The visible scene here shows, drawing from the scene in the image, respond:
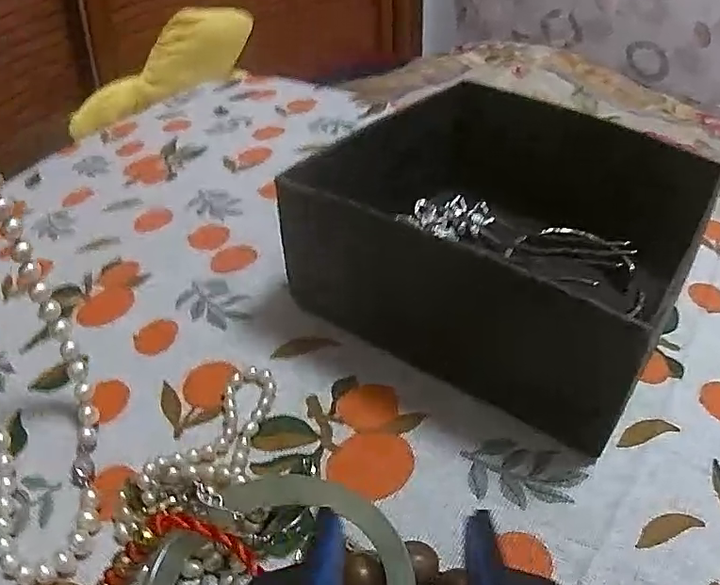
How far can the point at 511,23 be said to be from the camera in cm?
201.0

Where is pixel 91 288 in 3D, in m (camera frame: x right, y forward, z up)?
(-0.123, 0.247, 0.005)

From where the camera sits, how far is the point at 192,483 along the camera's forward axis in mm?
147

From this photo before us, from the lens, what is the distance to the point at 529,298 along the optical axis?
0.486 ft

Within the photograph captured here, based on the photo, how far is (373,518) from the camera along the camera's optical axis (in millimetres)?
136

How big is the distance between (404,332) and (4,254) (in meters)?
0.235

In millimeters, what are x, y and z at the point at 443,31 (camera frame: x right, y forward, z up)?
(316, 2182, 1074)

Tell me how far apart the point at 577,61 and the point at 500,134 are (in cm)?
120.3

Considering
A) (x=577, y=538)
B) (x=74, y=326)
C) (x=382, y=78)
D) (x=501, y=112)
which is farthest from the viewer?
(x=382, y=78)

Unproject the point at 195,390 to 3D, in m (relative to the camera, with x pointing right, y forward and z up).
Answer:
(-0.058, 0.196, -0.033)

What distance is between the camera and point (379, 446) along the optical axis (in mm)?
174

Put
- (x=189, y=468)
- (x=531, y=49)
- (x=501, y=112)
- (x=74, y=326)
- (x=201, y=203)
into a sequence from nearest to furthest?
(x=189, y=468), (x=74, y=326), (x=501, y=112), (x=201, y=203), (x=531, y=49)

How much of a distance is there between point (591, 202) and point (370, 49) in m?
1.149

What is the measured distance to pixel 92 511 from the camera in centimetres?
15.7

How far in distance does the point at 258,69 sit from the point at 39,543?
103.1cm

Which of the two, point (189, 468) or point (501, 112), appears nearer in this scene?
point (189, 468)

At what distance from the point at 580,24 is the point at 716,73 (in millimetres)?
515

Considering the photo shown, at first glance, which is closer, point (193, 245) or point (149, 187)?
point (193, 245)

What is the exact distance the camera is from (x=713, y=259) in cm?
24.5

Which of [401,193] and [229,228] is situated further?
[229,228]

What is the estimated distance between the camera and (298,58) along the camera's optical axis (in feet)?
3.640

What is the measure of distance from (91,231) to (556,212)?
235mm

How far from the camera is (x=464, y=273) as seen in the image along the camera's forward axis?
15.9 centimetres
